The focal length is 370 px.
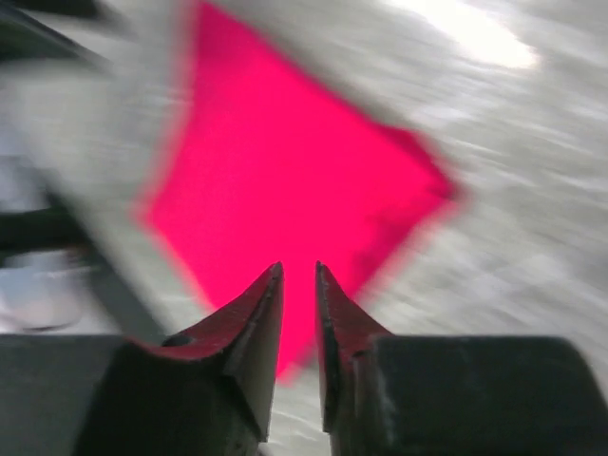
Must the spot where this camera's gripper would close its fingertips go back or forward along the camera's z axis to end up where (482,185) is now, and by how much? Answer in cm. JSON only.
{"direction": "forward", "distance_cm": 6.8}

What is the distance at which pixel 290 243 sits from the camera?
0.979 feet

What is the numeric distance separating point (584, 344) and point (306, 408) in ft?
0.775

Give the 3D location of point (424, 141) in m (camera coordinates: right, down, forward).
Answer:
(0.070, -0.053, 0.230)

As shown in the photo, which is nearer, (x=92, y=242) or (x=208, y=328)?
(x=208, y=328)

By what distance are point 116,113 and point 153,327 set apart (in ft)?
0.879

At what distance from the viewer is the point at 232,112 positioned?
0.309 meters

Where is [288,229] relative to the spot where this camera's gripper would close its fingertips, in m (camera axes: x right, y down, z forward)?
(-0.013, -0.016, 0.148)

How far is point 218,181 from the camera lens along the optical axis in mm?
335

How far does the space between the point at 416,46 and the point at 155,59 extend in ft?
0.876

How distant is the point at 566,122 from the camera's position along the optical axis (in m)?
0.187

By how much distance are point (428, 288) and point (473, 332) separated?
0.039 meters

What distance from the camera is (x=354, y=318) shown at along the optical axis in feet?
0.296

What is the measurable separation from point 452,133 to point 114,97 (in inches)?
14.96

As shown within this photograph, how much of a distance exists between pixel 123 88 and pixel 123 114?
0.091 feet

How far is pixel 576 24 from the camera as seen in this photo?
6.96 inches

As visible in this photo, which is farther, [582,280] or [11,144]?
[11,144]

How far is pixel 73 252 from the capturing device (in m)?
0.564

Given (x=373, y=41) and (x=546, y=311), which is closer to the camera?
(x=546, y=311)

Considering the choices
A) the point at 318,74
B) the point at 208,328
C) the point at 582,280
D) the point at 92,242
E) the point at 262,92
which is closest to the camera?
the point at 208,328

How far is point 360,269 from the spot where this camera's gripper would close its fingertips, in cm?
12.7

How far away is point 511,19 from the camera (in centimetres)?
19.1

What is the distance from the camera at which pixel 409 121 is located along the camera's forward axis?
0.233 meters

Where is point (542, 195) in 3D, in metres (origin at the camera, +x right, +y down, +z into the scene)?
(0.125, -0.017, 0.200)

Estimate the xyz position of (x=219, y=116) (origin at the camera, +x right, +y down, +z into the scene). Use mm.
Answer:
(-79, -94, 319)

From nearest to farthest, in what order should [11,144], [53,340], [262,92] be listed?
1. [53,340]
2. [262,92]
3. [11,144]

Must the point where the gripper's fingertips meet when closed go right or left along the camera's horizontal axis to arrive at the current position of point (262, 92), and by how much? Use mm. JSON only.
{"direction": "left", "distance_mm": 32}
